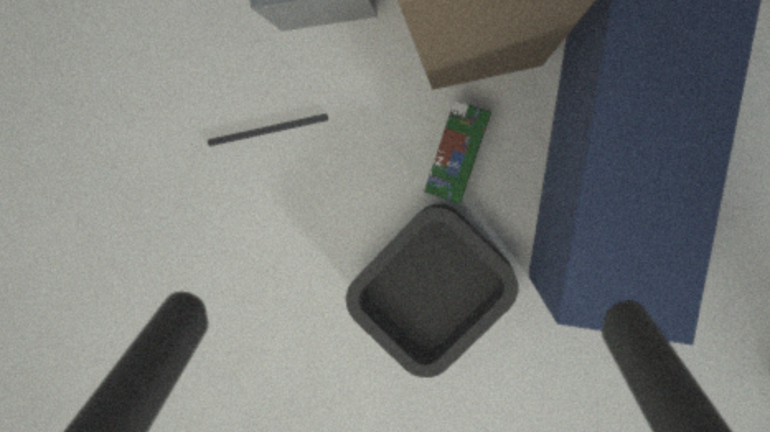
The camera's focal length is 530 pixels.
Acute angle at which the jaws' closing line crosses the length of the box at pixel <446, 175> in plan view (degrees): 73
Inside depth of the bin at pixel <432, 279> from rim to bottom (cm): 2.9
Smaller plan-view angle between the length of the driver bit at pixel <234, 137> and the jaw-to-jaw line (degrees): 13
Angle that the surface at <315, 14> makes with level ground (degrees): 90
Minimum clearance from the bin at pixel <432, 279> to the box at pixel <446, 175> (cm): 0.5
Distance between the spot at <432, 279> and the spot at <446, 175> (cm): 6.9
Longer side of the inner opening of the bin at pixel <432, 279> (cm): 7.2
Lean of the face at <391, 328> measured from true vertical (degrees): 4
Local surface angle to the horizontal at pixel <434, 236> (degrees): 0
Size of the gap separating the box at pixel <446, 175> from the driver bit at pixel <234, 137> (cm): 7.4
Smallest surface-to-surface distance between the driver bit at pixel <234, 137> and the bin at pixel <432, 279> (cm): 8.3
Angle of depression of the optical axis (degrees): 80
